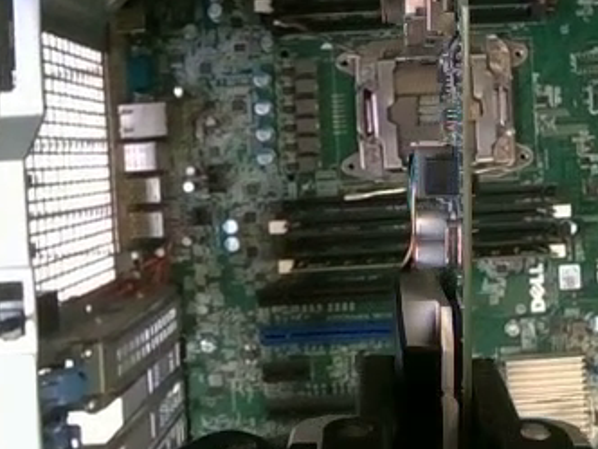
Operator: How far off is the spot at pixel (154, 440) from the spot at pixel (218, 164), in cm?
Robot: 13.9
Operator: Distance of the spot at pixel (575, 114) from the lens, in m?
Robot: 0.364
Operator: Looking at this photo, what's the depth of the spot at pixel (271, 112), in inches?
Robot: 14.9
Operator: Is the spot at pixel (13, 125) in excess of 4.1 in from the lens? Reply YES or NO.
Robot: YES
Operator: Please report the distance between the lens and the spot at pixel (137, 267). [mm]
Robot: 373
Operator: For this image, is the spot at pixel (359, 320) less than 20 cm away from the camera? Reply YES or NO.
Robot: NO
